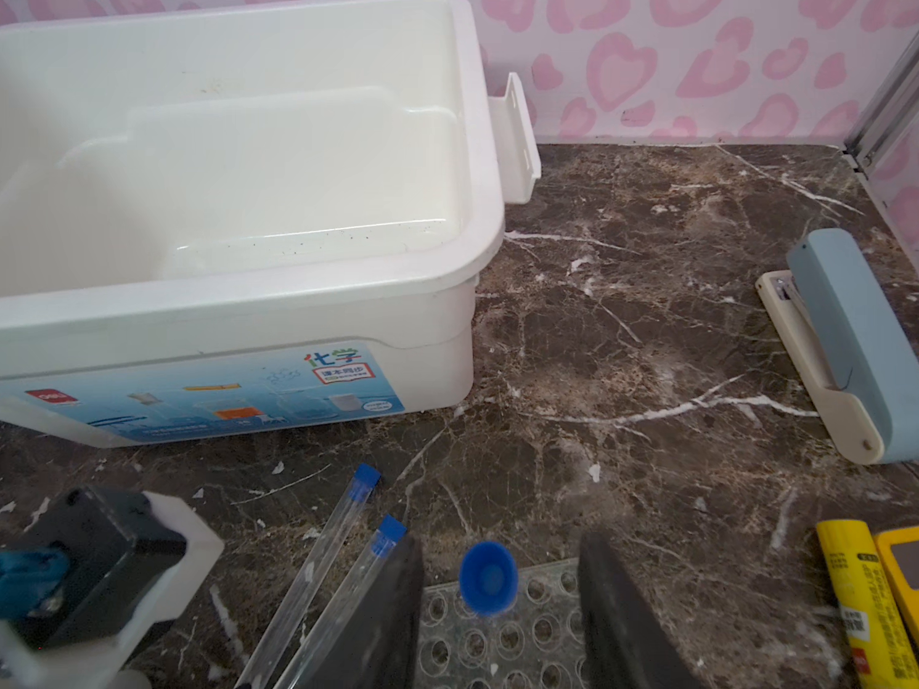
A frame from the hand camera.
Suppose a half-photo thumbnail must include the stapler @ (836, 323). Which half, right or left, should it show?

Right

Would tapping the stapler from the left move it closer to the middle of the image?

No

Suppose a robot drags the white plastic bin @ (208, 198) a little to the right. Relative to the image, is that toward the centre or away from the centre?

Toward the centre

